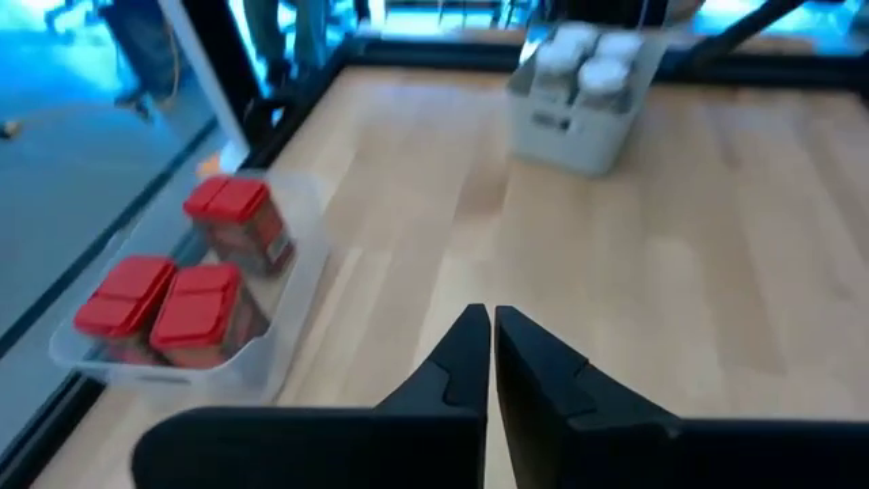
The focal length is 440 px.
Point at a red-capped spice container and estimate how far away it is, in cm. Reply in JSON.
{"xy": [231, 208], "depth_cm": 36.0}
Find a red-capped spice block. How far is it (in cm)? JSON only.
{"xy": [212, 319], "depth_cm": 28.8}
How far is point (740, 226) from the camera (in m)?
0.425
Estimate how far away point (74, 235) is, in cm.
188.9
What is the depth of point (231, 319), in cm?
30.3
